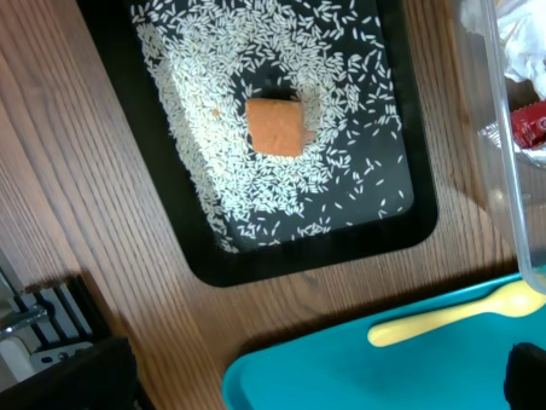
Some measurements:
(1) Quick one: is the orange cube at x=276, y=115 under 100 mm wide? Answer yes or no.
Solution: Yes
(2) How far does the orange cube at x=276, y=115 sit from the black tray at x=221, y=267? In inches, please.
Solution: That's roughly 5.1 in.
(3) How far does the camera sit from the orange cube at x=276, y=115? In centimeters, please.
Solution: The camera is 26.4 cm from the orange cube at x=276, y=115.
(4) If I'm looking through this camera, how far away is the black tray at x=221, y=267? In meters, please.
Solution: 0.316 m or so.
